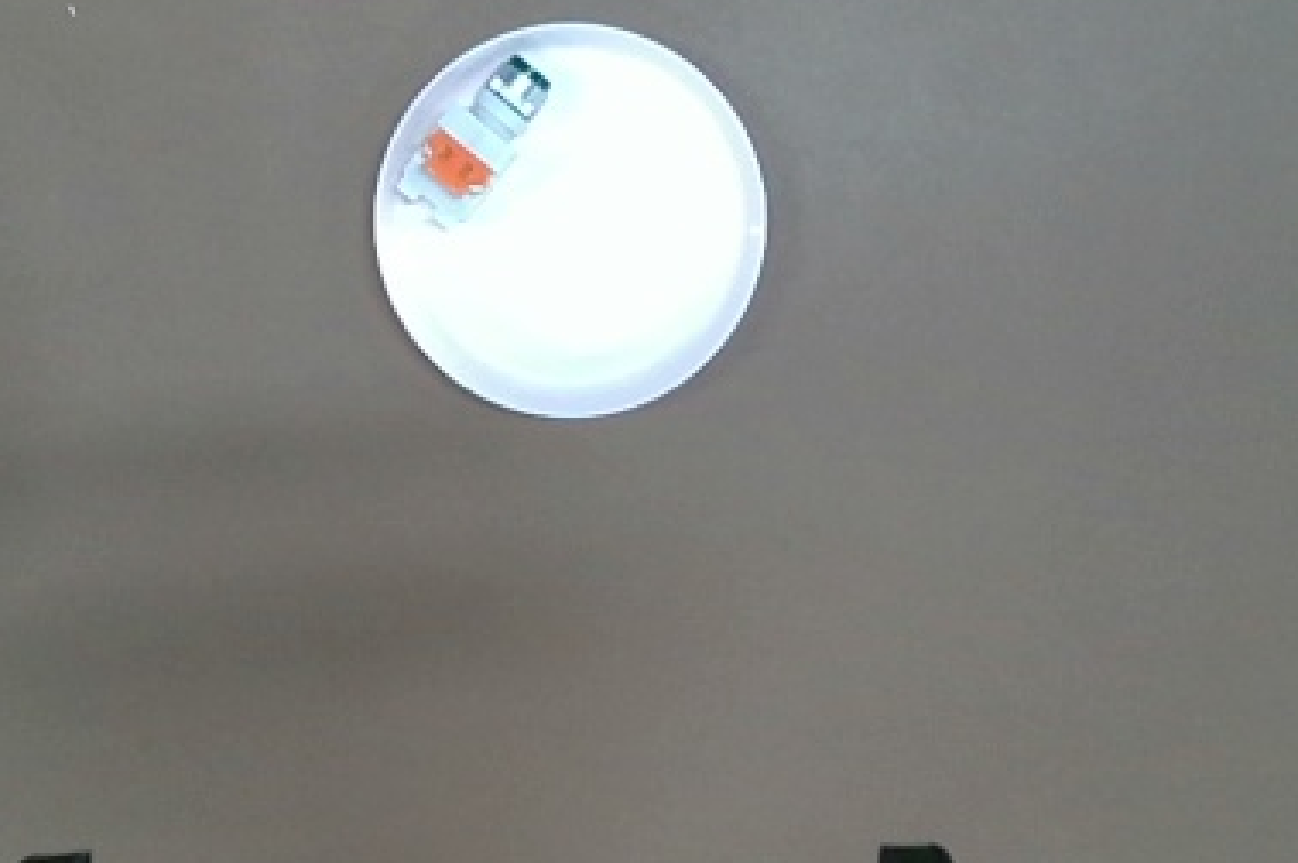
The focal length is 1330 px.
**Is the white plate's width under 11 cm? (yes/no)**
no

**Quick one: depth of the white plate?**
The depth is 64.1 cm.

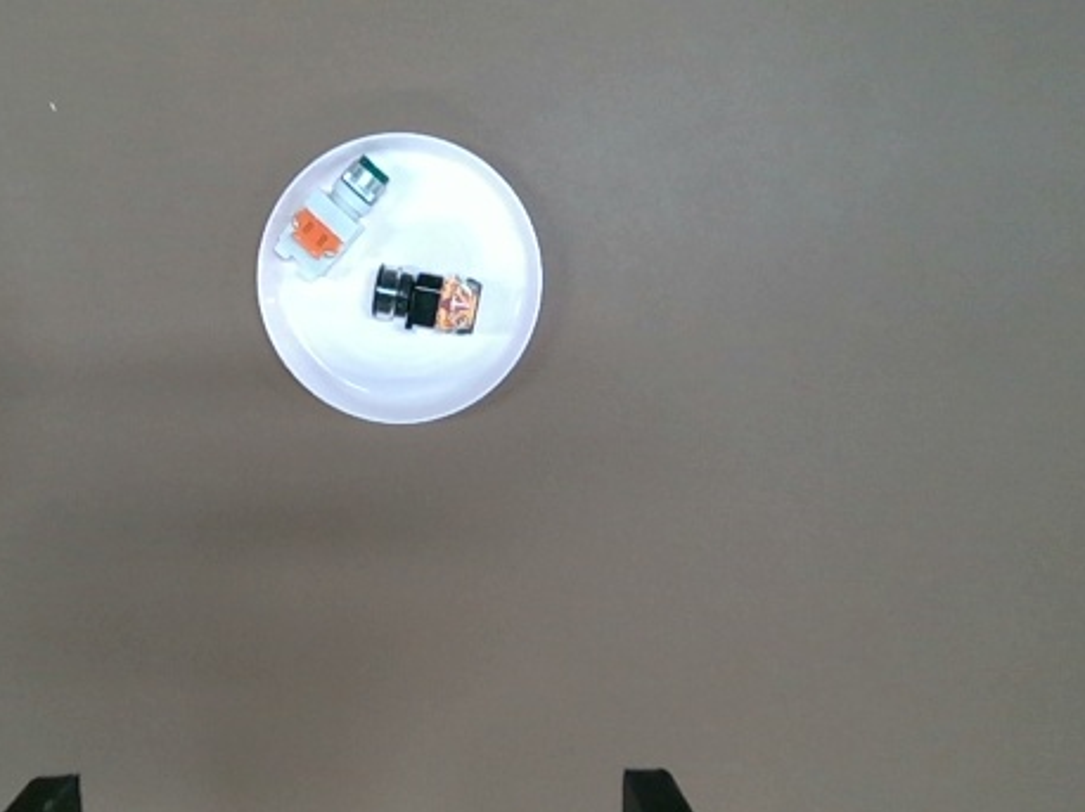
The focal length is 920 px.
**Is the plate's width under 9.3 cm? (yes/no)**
no

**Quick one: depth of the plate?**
The depth is 61.9 cm.

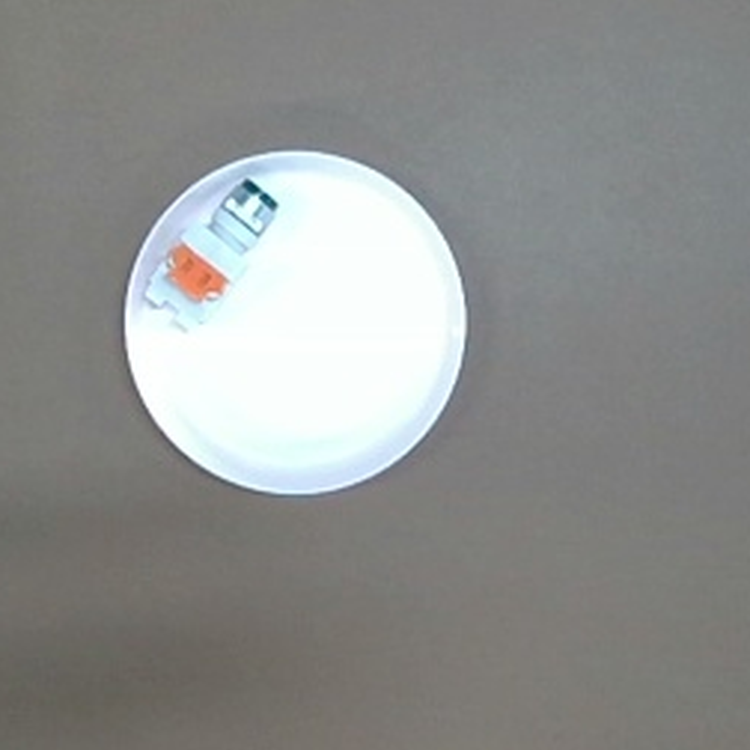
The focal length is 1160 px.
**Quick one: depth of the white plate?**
The depth is 64.0 cm.

